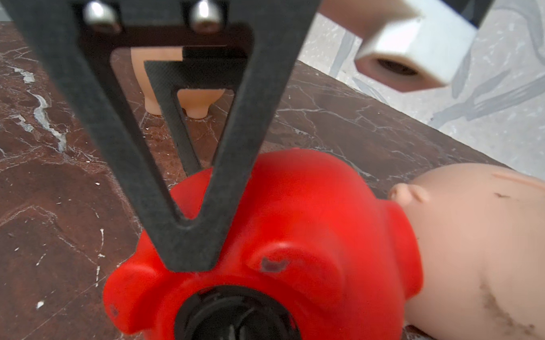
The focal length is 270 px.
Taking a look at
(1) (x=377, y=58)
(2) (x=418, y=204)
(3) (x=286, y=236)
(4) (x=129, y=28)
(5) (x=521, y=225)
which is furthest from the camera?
(2) (x=418, y=204)

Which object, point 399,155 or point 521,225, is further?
point 399,155

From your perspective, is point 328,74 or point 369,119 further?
point 328,74

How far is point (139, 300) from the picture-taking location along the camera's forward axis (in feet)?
0.251

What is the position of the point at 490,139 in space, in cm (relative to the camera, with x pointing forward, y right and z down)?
(46.5, 32.2, -4.1)

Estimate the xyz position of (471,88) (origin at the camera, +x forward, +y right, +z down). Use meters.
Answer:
(0.464, 0.294, -0.113)

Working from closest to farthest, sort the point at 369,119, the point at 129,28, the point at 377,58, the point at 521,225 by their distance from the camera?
the point at 129,28
the point at 377,58
the point at 521,225
the point at 369,119

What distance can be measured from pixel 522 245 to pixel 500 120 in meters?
0.392

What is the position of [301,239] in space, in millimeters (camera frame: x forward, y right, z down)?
(76, 7, 18)

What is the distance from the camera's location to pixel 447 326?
15.6cm

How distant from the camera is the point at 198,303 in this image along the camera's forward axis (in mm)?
79

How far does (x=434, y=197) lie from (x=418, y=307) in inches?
2.29

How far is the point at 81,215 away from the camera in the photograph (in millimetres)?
183

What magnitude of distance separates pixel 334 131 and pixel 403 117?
0.163 m

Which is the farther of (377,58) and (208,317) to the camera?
(377,58)

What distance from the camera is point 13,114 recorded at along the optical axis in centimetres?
24.5

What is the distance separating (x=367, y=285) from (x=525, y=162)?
1.606 feet

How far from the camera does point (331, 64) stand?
594mm

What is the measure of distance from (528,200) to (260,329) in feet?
0.477

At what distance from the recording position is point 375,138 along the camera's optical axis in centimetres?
39.9

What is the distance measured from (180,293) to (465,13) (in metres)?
0.131

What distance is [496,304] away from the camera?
0.461ft

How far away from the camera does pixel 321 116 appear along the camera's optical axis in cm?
41.3
